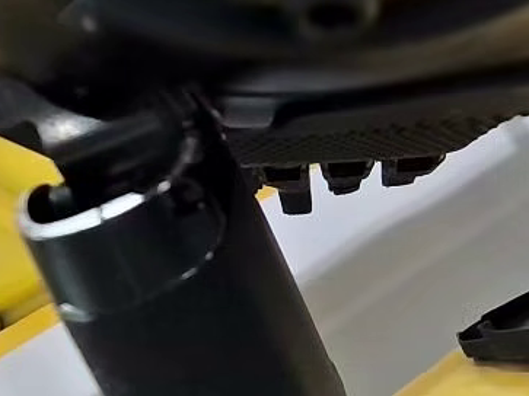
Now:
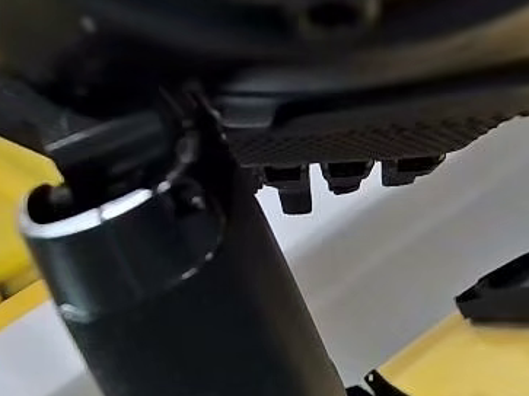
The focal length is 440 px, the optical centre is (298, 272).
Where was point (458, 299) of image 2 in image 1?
[460, 336]
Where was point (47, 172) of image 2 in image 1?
hidden
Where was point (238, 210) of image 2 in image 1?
on the gripper
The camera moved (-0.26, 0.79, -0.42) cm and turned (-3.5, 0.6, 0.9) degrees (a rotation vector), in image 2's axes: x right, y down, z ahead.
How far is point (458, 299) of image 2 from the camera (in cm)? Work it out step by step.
Match in image 1: (460, 336)
Lens distortion: small
With the camera's turn undone = (460, 336) rotated by (3.5, -0.6, -0.9) degrees = (454, 306)
Disparity in y = 306 − 299 = 7 px, too small to triangulate
Depth ≈ 53.8 cm
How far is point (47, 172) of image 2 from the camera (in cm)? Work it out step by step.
Match in image 1: hidden, so can't triangulate
Depth ≈ 33.9 cm
